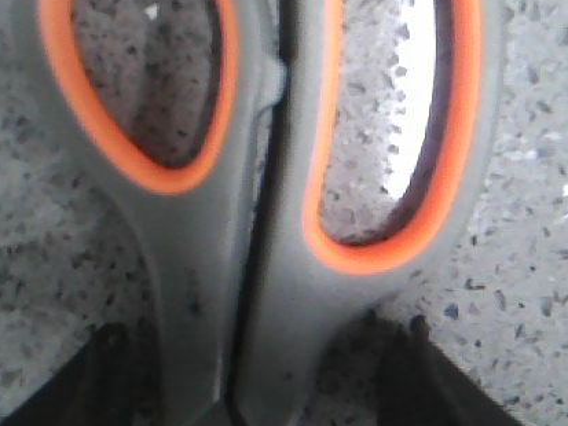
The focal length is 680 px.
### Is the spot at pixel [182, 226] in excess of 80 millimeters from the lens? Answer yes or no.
Yes

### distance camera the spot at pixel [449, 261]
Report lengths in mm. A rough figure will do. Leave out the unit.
124

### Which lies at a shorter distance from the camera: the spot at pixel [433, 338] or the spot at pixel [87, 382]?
spot at pixel [87, 382]

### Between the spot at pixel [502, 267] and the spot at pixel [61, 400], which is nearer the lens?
spot at pixel [61, 400]

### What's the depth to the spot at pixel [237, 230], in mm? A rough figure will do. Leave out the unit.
112

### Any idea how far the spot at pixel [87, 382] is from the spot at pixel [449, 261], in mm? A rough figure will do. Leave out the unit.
67

